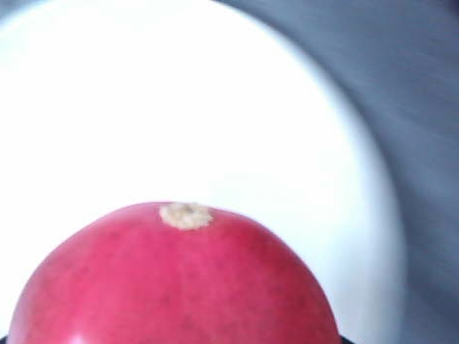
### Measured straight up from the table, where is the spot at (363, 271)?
0.0 cm

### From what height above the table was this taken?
18.9 cm

